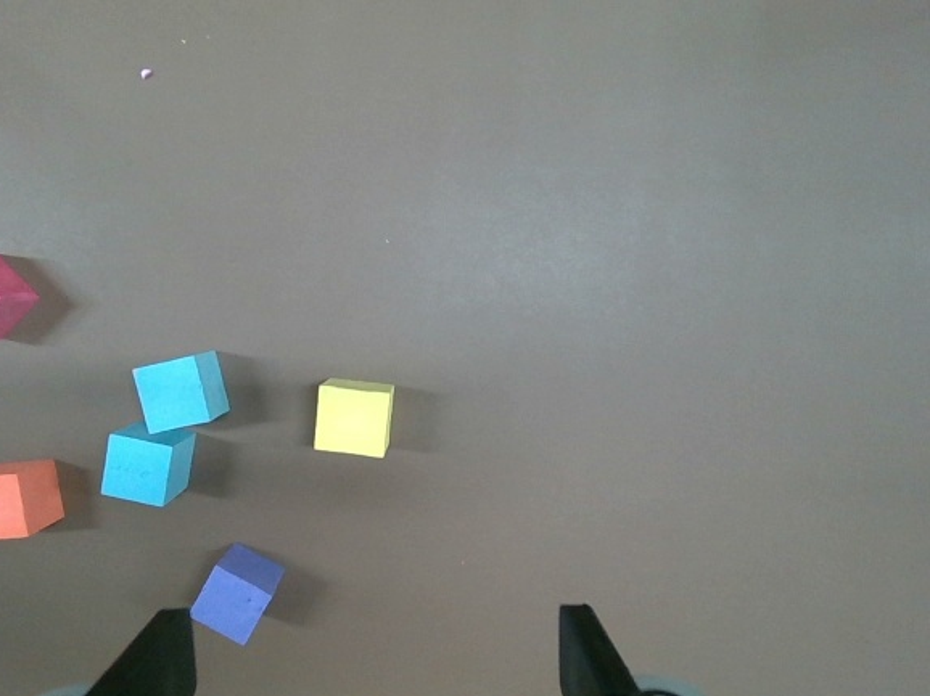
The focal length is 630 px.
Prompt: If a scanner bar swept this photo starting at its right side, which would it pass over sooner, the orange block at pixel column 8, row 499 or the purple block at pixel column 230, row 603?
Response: the purple block

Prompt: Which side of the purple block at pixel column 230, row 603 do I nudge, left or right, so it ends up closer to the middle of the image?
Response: left

